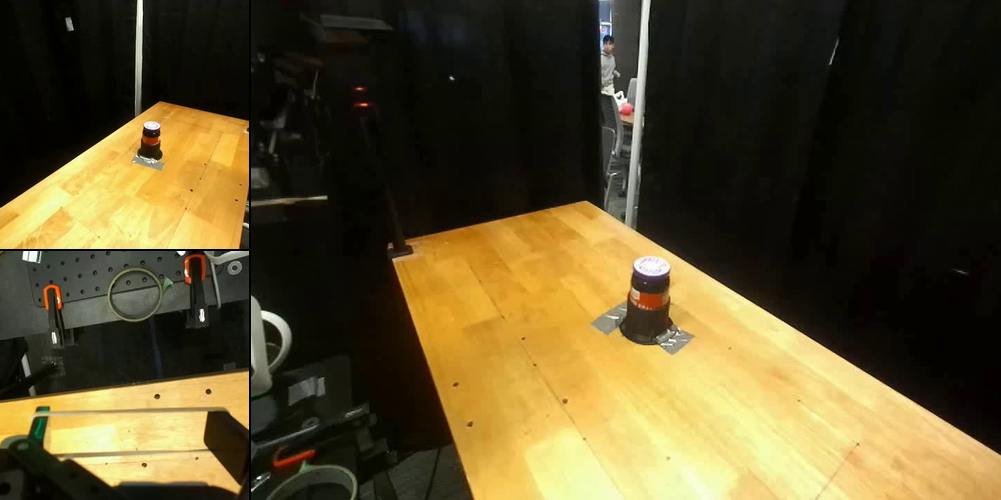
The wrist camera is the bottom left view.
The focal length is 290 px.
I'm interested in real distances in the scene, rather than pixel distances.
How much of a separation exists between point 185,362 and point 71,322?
876mm

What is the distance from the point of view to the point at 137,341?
134.6cm

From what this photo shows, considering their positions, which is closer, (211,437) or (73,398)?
(211,437)

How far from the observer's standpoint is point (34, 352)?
139.6cm

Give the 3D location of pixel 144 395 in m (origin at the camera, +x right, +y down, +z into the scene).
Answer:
(0.032, 0.035, 0.514)

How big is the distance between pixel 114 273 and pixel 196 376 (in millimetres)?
228

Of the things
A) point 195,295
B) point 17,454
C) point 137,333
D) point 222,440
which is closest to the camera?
point 17,454

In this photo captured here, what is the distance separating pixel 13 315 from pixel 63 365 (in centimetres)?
83.5

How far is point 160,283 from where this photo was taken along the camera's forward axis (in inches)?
20.42

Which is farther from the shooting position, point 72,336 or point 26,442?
point 72,336

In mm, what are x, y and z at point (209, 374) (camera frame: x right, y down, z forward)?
(135, -2, 504)

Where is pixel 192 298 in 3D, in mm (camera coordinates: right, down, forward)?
(111, -127, 515)

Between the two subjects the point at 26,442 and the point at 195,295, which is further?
the point at 195,295

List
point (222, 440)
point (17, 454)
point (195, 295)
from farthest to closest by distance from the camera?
point (195, 295), point (222, 440), point (17, 454)

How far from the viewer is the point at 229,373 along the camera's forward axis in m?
0.49

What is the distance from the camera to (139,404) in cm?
51.9

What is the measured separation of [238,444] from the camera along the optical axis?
0.14 meters

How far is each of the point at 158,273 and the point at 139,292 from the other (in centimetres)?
4.5

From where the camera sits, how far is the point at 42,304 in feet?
1.81

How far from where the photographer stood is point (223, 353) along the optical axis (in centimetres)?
133.6

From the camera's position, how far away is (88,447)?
550mm

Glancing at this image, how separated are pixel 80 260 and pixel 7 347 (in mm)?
770

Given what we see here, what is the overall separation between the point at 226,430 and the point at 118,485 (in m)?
0.46
